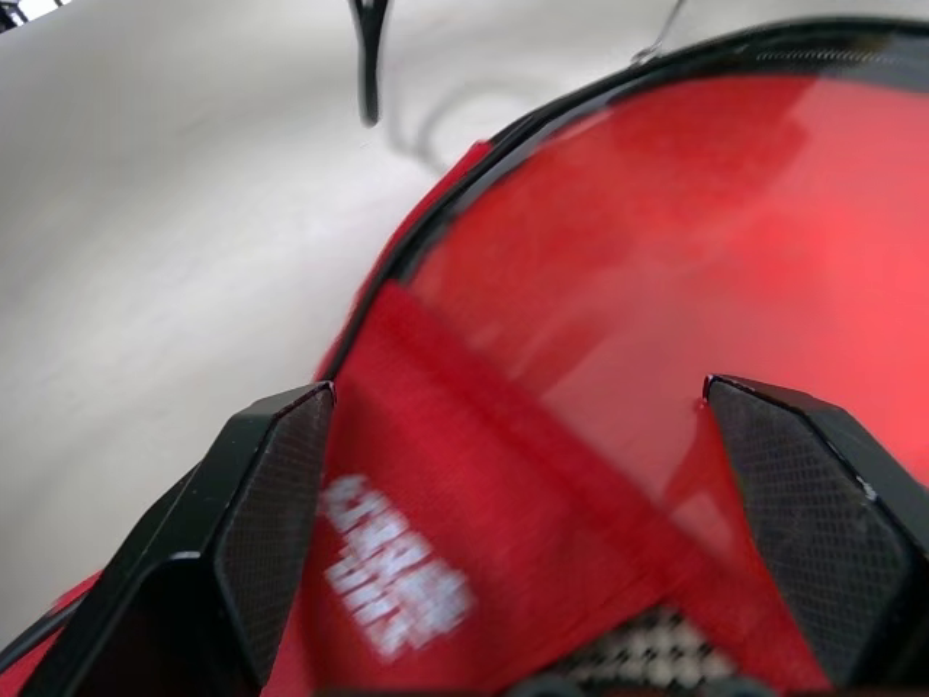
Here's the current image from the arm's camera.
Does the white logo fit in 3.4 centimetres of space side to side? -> yes
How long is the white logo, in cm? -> 3.2
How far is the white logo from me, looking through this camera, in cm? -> 9.6
